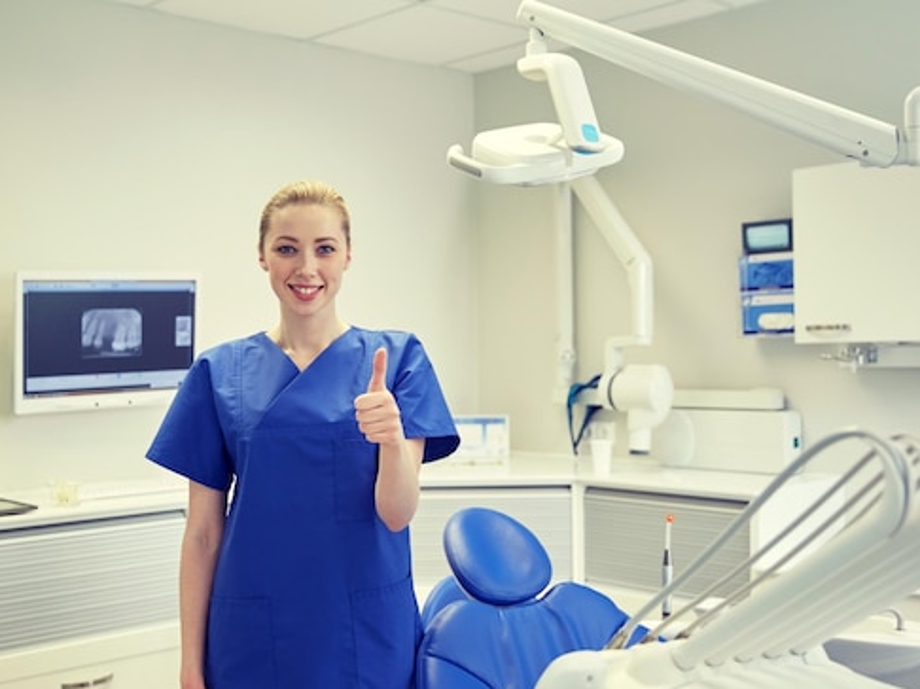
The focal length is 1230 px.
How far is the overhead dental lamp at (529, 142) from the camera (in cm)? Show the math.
Opposite edges: (446, 152), (624, 152)
True span ≈ 26.3 cm
Apparent span = 624 - 446 = 178 px
Depth = focal length * true span / apparent span = 1230 * 26.3 / 178 = 181.7 cm
